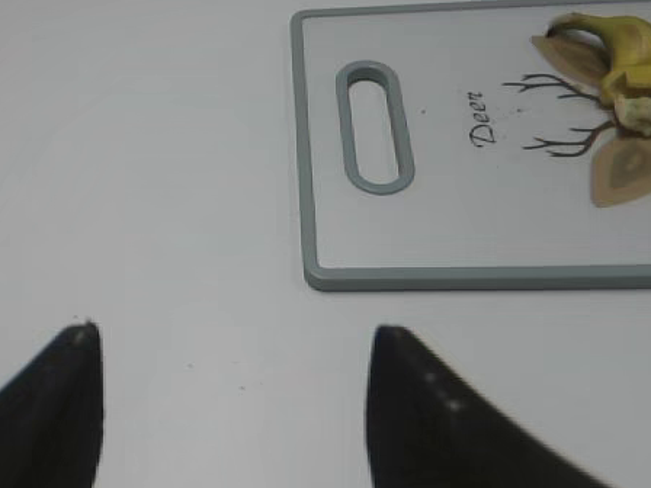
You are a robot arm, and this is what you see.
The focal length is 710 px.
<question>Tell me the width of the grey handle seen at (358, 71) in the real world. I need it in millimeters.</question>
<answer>41</answer>
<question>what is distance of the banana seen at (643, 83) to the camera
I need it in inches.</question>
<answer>16.4</answer>
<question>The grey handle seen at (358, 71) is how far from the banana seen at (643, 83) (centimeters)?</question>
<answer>16.5</answer>
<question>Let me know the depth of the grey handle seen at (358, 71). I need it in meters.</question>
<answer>0.474</answer>
